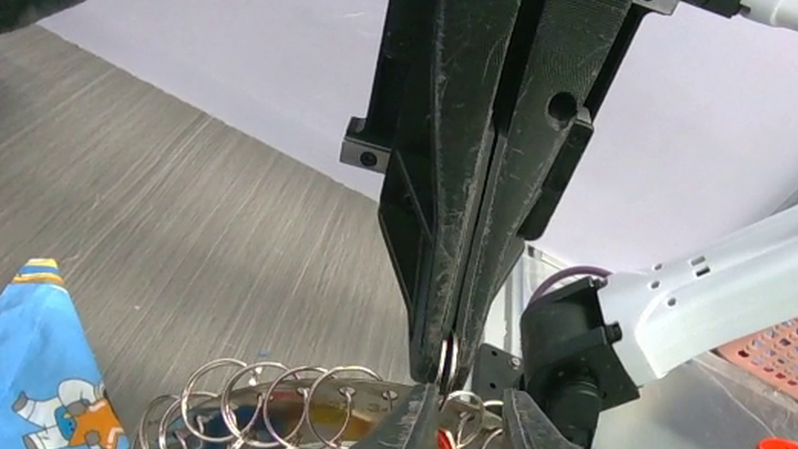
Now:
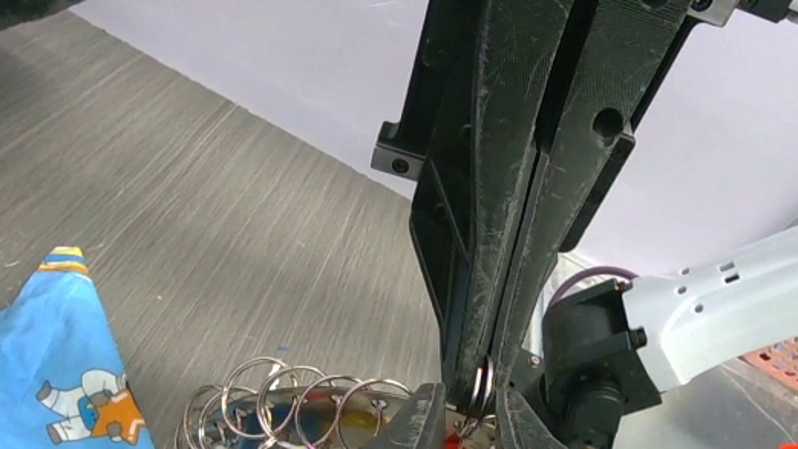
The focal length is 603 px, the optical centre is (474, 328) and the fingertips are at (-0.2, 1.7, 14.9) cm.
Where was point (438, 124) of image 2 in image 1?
[402, 114]
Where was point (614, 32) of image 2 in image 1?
[564, 19]
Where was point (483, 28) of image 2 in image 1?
[439, 17]
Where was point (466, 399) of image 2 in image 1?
[432, 375]
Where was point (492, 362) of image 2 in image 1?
[457, 338]
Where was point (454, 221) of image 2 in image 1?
[420, 209]
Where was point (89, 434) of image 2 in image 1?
[67, 444]
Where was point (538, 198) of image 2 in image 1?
[497, 179]
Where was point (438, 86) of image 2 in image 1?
[401, 79]
